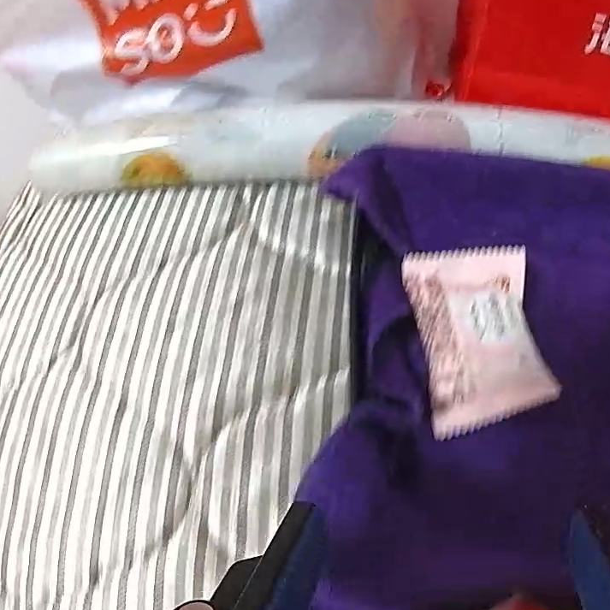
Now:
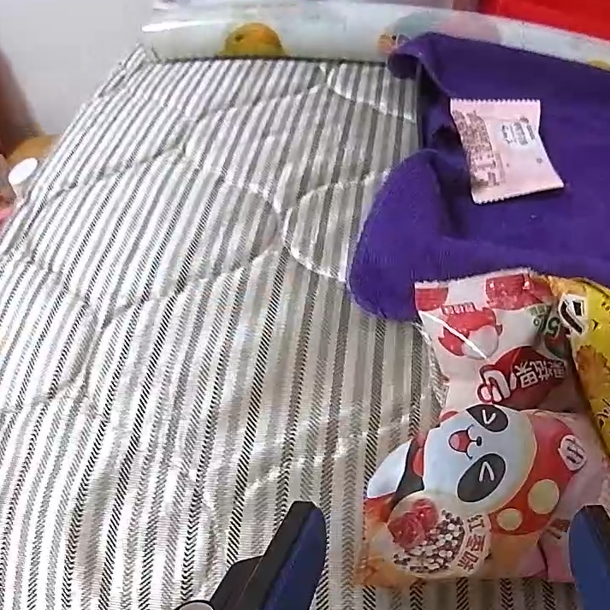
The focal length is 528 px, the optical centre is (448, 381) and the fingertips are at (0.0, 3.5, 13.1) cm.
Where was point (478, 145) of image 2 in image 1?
[440, 340]
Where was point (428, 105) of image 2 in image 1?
[372, 267]
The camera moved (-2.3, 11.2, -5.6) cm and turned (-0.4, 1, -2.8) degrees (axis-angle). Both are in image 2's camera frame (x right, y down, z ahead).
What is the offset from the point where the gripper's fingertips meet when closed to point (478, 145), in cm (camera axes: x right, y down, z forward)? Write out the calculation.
Match in image 1: (440, 340)
Lens distortion: too large to triangulate
Depth by eye ≈ 27.2 cm
Right of the camera ≈ 1.7 cm
Down from the camera ≈ -13.2 cm
From the fingertips = (right, down, depth) - fingertips = (1.7, -13.2, 27.2) - (0.0, 3.5, 13.1) = (1.7, -16.7, 14.1) cm
Is that point where the fingertips would close? no
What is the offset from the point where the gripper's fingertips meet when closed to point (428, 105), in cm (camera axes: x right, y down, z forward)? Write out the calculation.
Match in image 1: (372, 267)
Lens distortion: too large to triangulate
Depth by eye ≈ 27.1 cm
Right of the camera ≈ -1.1 cm
Down from the camera ≈ -15.7 cm
From the fingertips = (right, down, depth) - fingertips = (-1.1, -15.7, 27.1) - (0.0, 3.5, 13.1) = (-1.1, -19.2, 14.0) cm
Is that point where the fingertips would close? no
